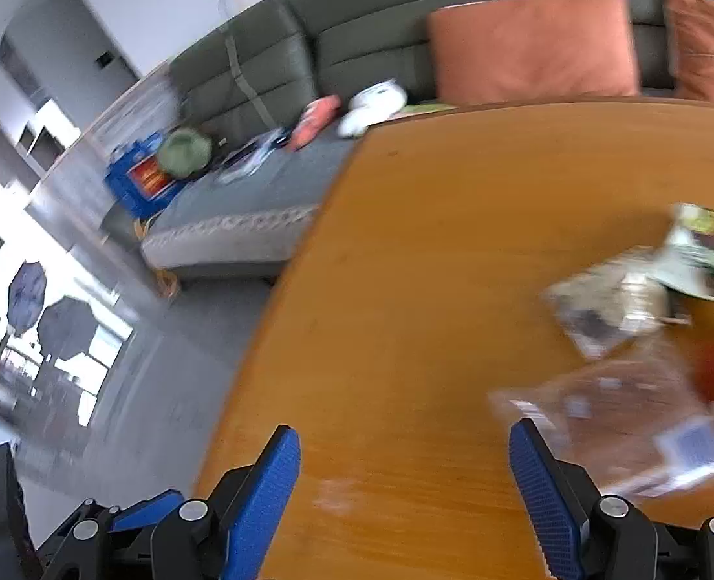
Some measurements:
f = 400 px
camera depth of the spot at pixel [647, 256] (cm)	23
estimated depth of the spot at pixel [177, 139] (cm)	150
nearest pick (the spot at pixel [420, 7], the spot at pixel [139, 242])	spot at pixel [420, 7]
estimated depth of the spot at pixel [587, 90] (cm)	81
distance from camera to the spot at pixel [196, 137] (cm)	151
